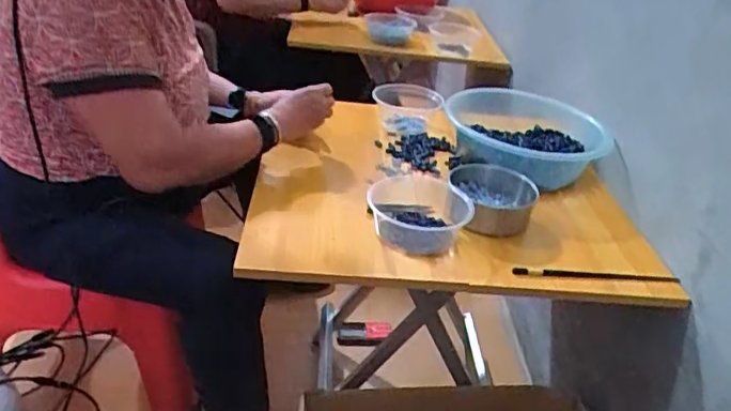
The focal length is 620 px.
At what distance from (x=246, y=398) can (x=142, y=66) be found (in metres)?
0.595

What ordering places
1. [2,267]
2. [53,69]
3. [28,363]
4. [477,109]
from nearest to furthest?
[53,69], [28,363], [2,267], [477,109]

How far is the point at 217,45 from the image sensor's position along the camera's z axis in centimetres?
214.8

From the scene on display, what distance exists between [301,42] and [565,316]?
1265 millimetres

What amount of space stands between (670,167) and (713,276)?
0.270 meters

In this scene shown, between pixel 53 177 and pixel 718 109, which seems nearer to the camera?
pixel 718 109

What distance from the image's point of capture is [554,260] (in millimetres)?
902

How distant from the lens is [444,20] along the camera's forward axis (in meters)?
1.639

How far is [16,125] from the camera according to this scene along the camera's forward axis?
37.70 inches

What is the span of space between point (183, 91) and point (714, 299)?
852mm

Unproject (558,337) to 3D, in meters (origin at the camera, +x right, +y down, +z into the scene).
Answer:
(0.418, 0.286, 1.340)

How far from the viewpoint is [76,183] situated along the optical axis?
96.7cm

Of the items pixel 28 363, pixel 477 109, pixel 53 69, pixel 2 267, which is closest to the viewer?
pixel 53 69

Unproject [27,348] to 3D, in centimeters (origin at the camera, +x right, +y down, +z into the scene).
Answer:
(-51.8, 21.8, 94.7)

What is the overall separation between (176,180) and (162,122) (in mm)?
110

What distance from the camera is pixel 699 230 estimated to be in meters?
0.848

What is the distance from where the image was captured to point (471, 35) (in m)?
1.675

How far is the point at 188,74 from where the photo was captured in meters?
1.117

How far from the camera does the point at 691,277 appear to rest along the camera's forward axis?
82.4 centimetres

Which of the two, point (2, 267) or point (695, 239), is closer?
point (695, 239)

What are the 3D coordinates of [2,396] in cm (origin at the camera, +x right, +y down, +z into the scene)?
(-49.5, 26.0, 84.5)

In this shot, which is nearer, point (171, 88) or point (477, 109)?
point (171, 88)

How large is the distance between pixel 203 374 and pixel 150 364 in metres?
0.106
